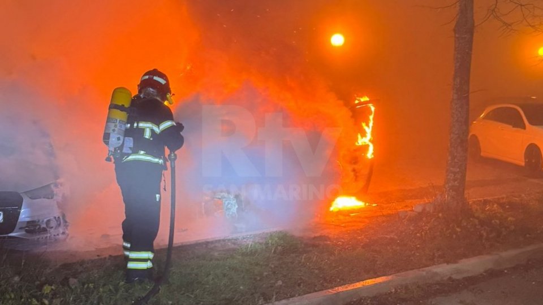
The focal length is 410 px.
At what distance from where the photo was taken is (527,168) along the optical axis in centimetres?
966

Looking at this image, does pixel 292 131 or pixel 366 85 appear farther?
pixel 366 85

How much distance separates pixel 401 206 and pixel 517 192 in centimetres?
275

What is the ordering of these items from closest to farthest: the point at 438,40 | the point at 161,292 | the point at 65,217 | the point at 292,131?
the point at 161,292 < the point at 65,217 < the point at 292,131 < the point at 438,40

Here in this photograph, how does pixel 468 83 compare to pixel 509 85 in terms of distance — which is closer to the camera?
pixel 468 83

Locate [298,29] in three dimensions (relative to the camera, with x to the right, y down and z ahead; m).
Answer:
(0.54, -2.42, 8.10)

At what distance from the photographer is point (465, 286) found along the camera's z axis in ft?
14.7

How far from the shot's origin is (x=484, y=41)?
12.7 m

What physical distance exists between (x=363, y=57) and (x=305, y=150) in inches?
184

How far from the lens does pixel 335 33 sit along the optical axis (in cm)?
981

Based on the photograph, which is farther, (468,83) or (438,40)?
(438,40)

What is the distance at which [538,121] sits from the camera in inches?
373

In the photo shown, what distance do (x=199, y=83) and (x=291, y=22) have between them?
2439 mm

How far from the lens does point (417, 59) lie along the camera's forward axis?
12000mm

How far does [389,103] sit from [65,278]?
32.4 feet

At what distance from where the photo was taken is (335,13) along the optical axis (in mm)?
9898

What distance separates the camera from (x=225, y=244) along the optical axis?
16.4ft

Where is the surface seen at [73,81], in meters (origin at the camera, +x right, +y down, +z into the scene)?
(-3.28, -1.18, 6.84)

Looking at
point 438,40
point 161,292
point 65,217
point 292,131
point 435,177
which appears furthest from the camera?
point 438,40

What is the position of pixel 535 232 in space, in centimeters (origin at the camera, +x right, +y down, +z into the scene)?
(368, 112, 578)

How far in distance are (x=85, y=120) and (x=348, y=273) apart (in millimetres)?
4945

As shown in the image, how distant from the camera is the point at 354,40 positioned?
34.4ft

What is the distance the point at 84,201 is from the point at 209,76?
2.73 m
